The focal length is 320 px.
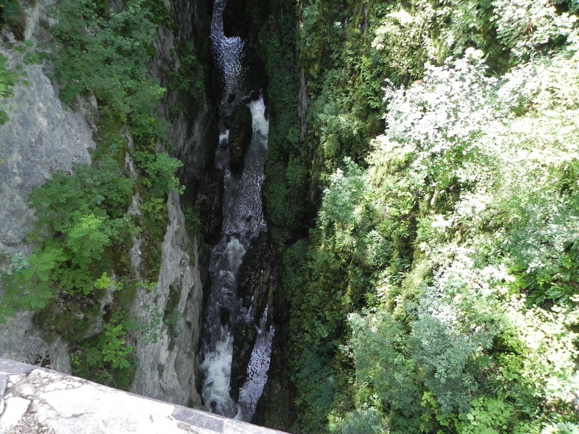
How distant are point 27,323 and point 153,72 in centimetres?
871

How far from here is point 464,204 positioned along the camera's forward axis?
6430mm

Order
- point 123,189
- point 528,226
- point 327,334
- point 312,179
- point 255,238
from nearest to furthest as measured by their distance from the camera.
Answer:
point 528,226
point 123,189
point 327,334
point 312,179
point 255,238

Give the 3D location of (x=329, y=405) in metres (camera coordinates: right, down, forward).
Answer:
(1.25, 5.84, 9.84)

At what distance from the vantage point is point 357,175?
32.7ft

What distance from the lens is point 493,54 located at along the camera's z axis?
6469mm

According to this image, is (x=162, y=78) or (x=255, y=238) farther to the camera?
(x=255, y=238)

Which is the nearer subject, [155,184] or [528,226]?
[528,226]

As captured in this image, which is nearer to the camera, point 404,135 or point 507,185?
point 507,185

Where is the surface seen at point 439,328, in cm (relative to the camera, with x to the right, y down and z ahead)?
(286, 213, 604)

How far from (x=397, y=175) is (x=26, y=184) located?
813 cm

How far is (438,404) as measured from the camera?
6141 mm

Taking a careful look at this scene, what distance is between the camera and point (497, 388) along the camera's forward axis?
214 inches

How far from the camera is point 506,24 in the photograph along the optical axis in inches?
238

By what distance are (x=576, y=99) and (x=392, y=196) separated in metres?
4.28

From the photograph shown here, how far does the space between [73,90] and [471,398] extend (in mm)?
9875

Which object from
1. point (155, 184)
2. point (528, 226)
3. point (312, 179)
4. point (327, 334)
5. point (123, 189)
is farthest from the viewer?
point (312, 179)

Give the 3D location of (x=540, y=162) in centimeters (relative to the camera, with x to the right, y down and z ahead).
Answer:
(399, -87, 506)

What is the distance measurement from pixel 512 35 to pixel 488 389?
656cm

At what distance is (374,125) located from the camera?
962cm

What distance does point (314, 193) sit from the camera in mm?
12852

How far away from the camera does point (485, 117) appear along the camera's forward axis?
6027 mm

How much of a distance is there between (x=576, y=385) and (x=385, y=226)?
4.96 meters
